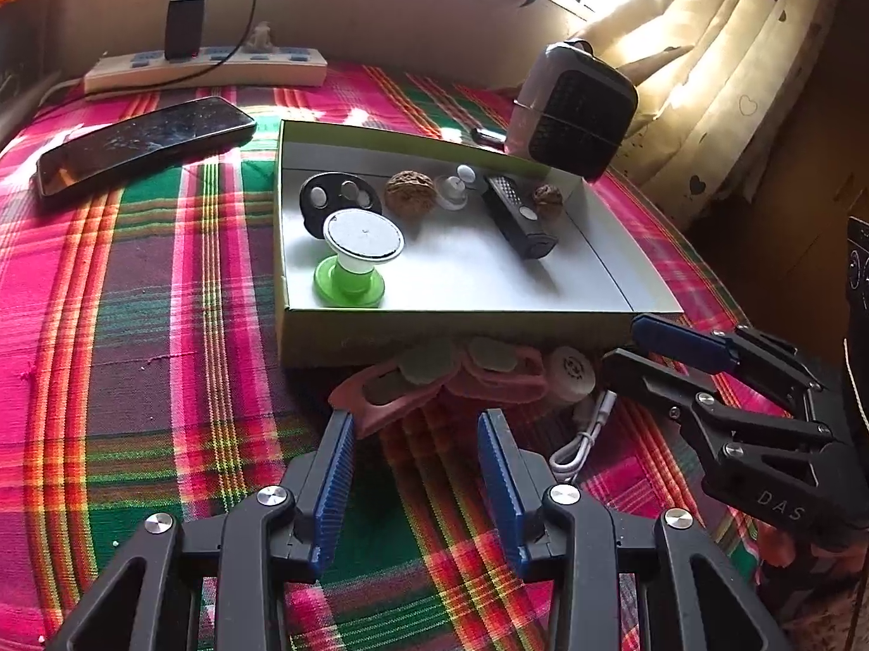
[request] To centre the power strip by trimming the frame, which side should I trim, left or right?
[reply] Right.
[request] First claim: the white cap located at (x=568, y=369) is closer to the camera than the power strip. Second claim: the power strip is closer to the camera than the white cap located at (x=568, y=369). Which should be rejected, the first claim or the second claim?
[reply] The second claim.
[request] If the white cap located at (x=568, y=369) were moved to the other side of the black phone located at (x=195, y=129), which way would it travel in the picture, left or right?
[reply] Left.
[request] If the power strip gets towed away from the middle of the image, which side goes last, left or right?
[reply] Right.
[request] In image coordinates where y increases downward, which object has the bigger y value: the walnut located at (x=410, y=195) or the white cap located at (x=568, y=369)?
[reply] The white cap.
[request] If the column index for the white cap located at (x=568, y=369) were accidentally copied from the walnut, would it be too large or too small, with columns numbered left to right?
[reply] Too small.
